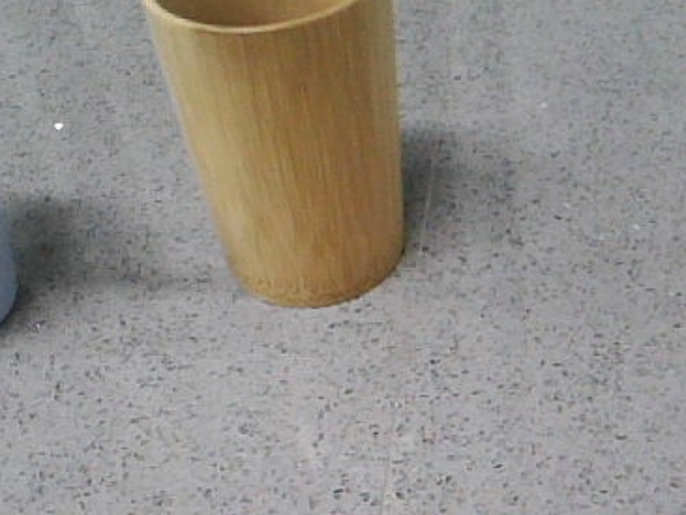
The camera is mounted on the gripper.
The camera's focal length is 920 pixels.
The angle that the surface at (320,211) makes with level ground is 89 deg.
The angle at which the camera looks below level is 45 deg.
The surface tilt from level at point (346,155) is 90 deg.
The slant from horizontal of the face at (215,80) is 89 deg.
